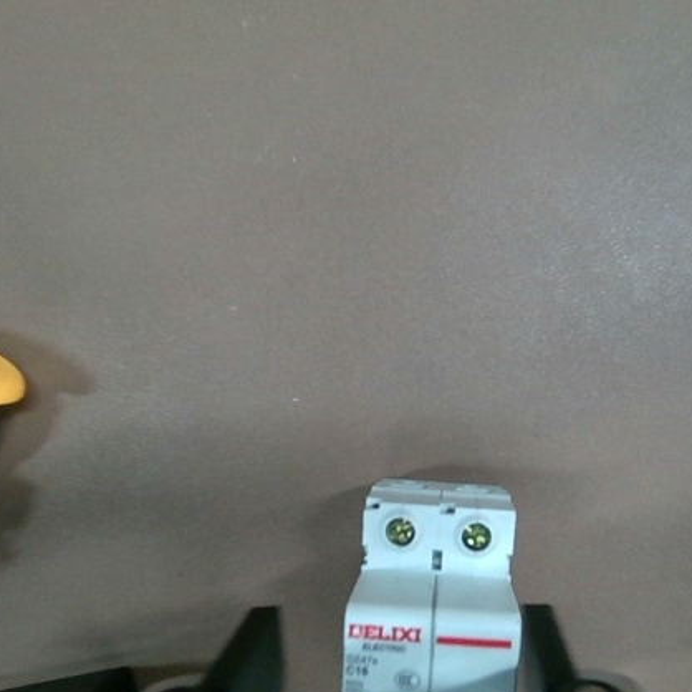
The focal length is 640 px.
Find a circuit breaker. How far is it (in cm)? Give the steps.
Position in the image: (439, 613)
Endpoints: (343, 635), (522, 641)
Span in the image = sqrt((522 - 343)^2 + (641 - 635)^2) = 179 px
Physical span ≈ 3.6 cm
Distance from the camera = focal length * physical span / span in the image = 640 * 3.6 / 179 = 12.9 cm
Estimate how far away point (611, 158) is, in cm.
18.6
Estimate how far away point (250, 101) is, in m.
0.187
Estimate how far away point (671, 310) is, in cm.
18.8
